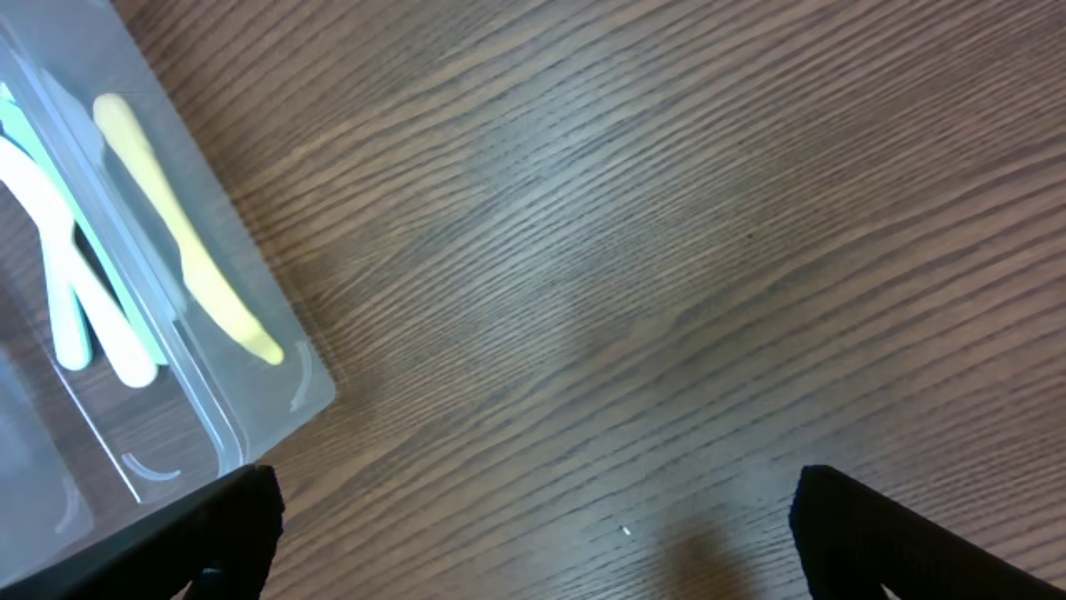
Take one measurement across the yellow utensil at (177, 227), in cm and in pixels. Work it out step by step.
Physical size ~ 16.9 cm
Edges: (97, 100), (257, 355)
Size in pixels = sqrt((257 - 97)**2 + (355 - 100)**2) = 301 px
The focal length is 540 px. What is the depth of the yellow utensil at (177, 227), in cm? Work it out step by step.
Distance from the camera = focal length * physical size / size in pixels = 540 * 16.9 / 301 = 30.3 cm
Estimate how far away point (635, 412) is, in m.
0.270
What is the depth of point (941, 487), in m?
0.247
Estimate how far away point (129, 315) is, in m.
0.308
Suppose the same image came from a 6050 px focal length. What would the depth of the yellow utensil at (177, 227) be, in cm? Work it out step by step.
Distance from the camera = focal length * physical size / size in pixels = 6050 * 16.9 / 301 = 339.7 cm
